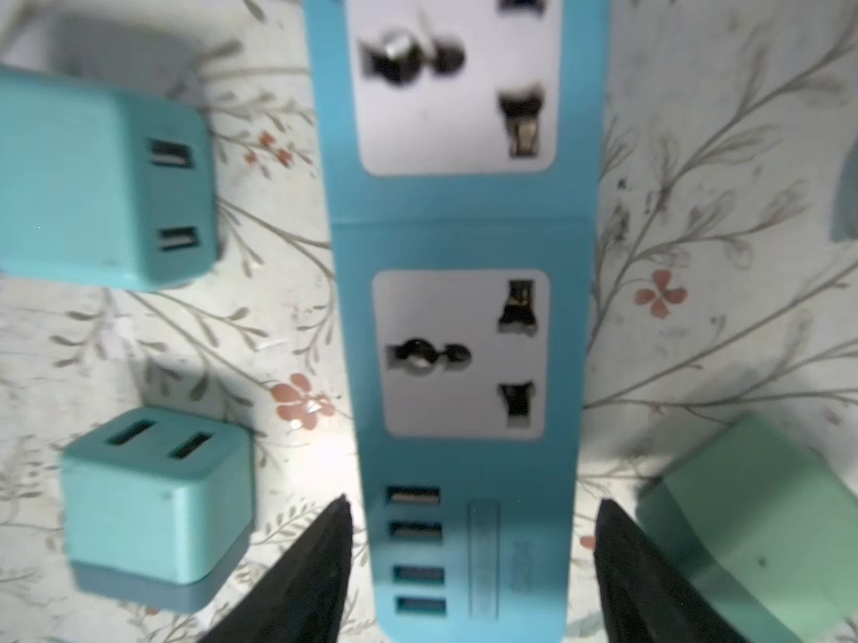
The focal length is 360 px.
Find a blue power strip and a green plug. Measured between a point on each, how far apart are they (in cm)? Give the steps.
Blue power strip: pixel (457, 334), depth ≈ 7.1 cm
Green plug: pixel (775, 535), depth ≈ 8.2 cm
Offset across the image ≈ 8.4 cm
Depth offset = 8.2 − 7.1 = 1.1 cm
Straight-line distance = √(offset across the image² + depth offset²) = √(8.4² + 1.1²) = 8.5 cm
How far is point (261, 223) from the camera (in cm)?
9.9
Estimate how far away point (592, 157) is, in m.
0.061
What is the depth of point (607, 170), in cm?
8.9
